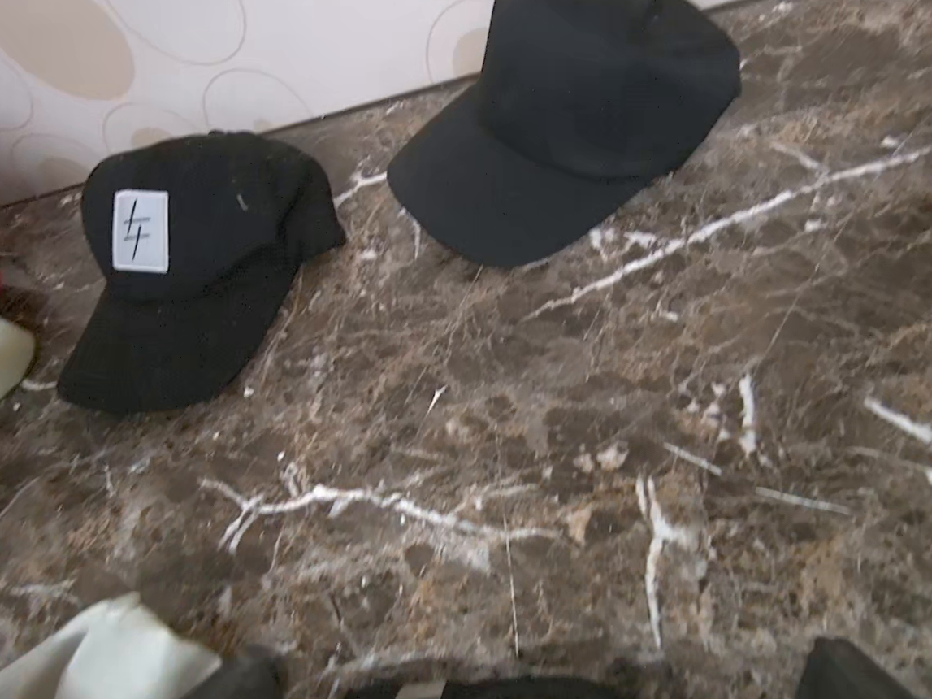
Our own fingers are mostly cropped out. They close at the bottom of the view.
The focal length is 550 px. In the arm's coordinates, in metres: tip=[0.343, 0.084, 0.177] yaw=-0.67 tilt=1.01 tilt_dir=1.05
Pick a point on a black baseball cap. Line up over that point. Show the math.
Black baseball cap: pixel (609, 80)
Spot straight below the gripper: (638, 691)
Error right in the image: about 0.012 m (measured in the arm's xy plane; from this camera angle, the point appears left of the landing spot)
Error up in the image: about 0.279 m
Image right, in the arm's axes = (cos(yaw), sin(yaw)) = (cos(-0.67), sin(-0.67)) = (0.784, -0.621)
Image up, in the arm's axes = (-sin(yaw), cos(yaw)) = (0.621, 0.784)
Move = error right * image right + error up * image up = 0.012 * (0.784, -0.621) + 0.279 * (0.621, 0.784) = (0.183, 0.211) m
Goal = tip + move = (0.343, 0.084) + (0.183, 0.211) = (0.526, 0.295) m
Distance to move = sqrt(0.183^2 + 0.211^2) = 0.279 m
Lined up to begin with (within 0.02 m)? 0.279 >= 0.02, so no
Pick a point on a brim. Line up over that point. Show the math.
Brim: pixel (496, 206)
Spot straight below the gripper: (638, 691)
Error right in the image: about -0.068 m
Error up in the image: about 0.253 m
Image right, in the arm's axes = (cos(yaw), sin(yaw)) = (cos(-0.67), sin(-0.67)) = (0.784, -0.621)
Image up, in the arm's axes = (-sin(yaw), cos(yaw)) = (0.621, 0.784)
Move = error right * image right + error up * image up = -0.068 * (0.784, -0.621) + 0.253 * (0.621, 0.784) = (0.104, 0.241) m
Goal = tip + move = (0.343, 0.084) + (0.104, 0.241) = (0.447, 0.325) m
Distance to move = sqrt(0.104^2 + 0.241^2) = 0.262 m
Lined up to begin with (within 0.02 m)? 0.262 >= 0.02, so no
